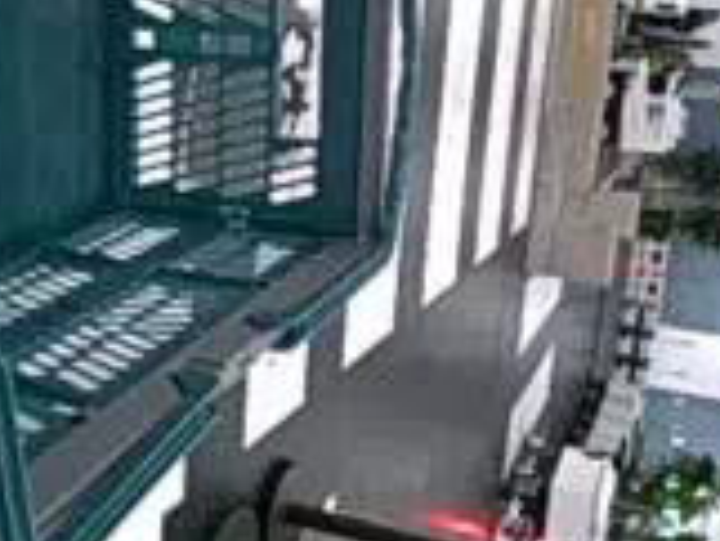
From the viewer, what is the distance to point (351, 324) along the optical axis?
130.55 inches

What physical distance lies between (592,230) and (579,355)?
4387mm

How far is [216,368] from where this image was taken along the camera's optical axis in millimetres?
334

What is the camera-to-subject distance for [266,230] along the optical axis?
485 mm

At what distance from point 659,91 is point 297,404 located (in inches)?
267.21

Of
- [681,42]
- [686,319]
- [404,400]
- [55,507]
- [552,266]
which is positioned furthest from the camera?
[686,319]

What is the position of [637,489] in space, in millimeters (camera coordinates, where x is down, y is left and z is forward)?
(2295, -2884, 10420)

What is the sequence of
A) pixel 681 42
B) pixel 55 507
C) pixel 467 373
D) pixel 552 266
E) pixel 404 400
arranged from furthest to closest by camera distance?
pixel 681 42
pixel 552 266
pixel 467 373
pixel 404 400
pixel 55 507

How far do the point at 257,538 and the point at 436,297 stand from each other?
5.957 ft

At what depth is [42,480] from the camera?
0.260 meters

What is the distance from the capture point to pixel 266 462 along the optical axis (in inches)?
110.23

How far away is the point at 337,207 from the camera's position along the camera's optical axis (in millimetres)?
470

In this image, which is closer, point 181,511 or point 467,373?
point 181,511

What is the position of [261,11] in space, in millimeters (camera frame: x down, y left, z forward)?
(-124, 48, 457)

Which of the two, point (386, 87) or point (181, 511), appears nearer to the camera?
point (386, 87)

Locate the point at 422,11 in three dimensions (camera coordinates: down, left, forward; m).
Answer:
(-0.946, -0.222, 3.518)

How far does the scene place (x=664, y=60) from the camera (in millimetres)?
9075

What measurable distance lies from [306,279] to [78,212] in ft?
0.451

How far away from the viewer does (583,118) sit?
704.8cm

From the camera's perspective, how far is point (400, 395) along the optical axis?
405.7 cm

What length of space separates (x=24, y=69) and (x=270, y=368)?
2.310 meters

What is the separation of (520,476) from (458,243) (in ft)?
12.533

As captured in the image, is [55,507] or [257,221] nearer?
[55,507]
